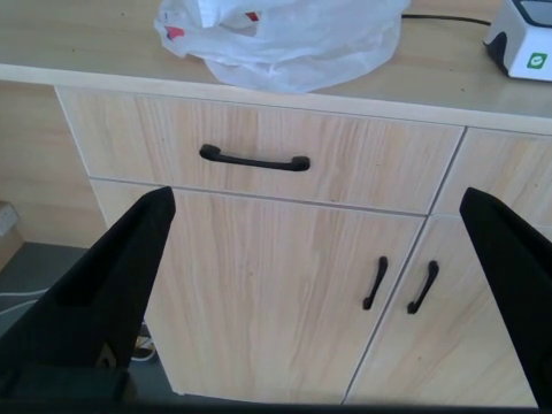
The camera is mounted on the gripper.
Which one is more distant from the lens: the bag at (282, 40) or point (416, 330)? point (416, 330)
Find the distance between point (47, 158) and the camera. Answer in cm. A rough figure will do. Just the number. 116
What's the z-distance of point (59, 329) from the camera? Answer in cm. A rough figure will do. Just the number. 8
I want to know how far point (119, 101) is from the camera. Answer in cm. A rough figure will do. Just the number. 44
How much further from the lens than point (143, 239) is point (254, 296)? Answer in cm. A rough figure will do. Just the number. 56
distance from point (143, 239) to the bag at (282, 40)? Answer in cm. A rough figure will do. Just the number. 31
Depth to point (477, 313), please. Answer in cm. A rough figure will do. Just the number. 62
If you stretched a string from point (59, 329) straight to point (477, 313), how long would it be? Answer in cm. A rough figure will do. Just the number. 69
